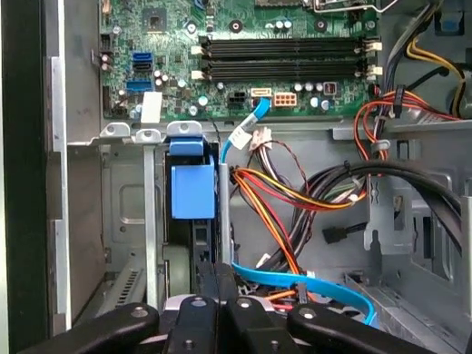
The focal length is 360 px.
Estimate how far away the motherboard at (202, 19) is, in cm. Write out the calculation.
Real size ≈ 24.6 cm
Edges: (100, 19), (377, 19)
Size in the image = 377 − 100 = 277 px
Depth = focal length × real size ÷ size in the image = 360 × 24.6 ÷ 277 = 32.0 cm
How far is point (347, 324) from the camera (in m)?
0.10
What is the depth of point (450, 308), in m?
0.23
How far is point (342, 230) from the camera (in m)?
0.33
